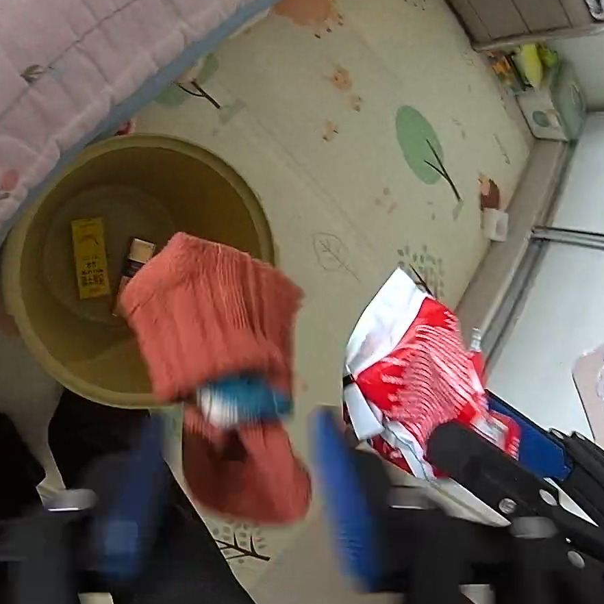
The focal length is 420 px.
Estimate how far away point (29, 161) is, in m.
0.158
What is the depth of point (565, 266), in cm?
87.5
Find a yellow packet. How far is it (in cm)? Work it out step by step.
Position in the image: (91, 259)
Opposite edges: (86, 218), (95, 299)
Size in the image = √((95 − 86)² + (299 − 218)²) = 81 px
Real size ≈ 12.2 cm
Depth = focal length × real size ÷ size in the image = 420 × 12.2 ÷ 81 = 63.3 cm
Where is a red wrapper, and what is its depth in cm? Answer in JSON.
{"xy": [418, 366], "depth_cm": 14.1}
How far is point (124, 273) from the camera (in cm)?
63.8
